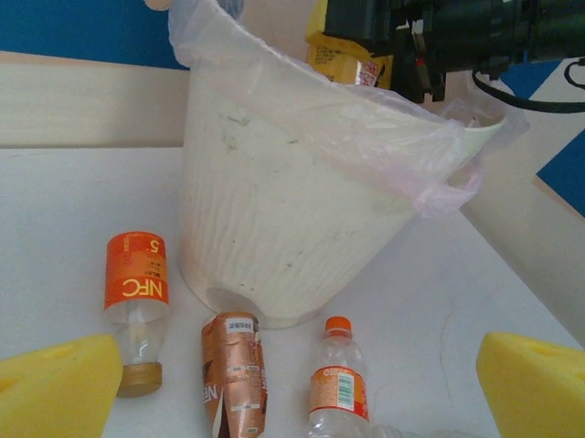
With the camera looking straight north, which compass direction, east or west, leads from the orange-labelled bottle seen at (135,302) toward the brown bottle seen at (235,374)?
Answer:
east
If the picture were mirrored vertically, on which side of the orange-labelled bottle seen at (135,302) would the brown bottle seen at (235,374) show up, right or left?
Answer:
right
